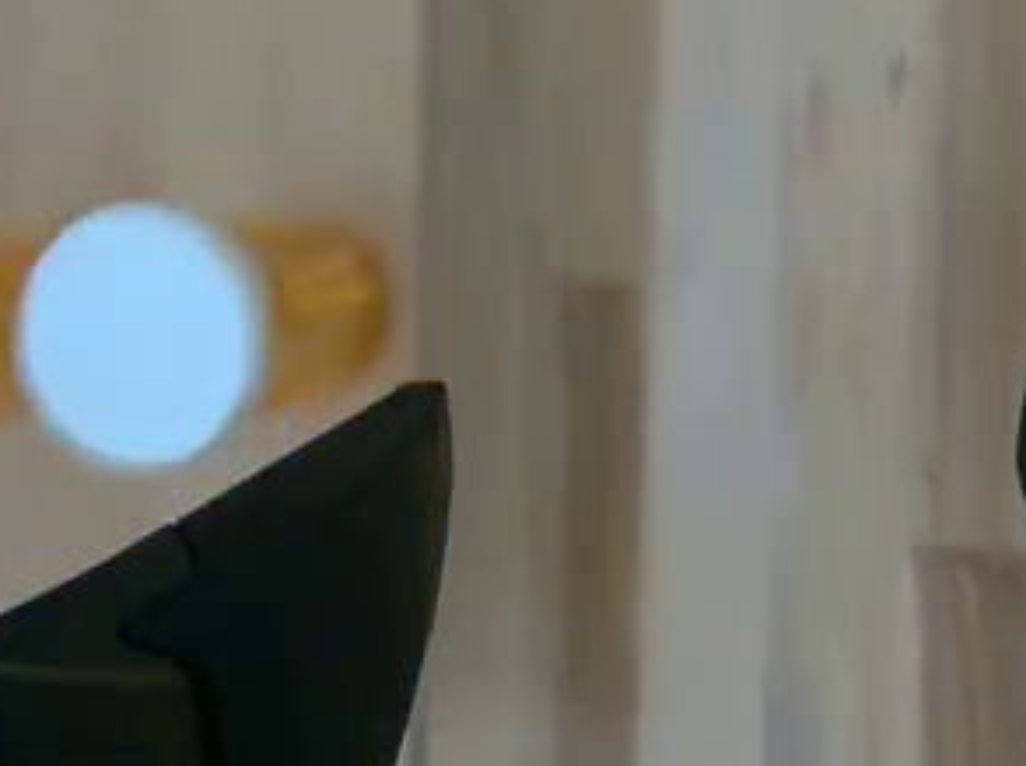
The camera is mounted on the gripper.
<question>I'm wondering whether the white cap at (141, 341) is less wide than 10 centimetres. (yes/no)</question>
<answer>yes</answer>
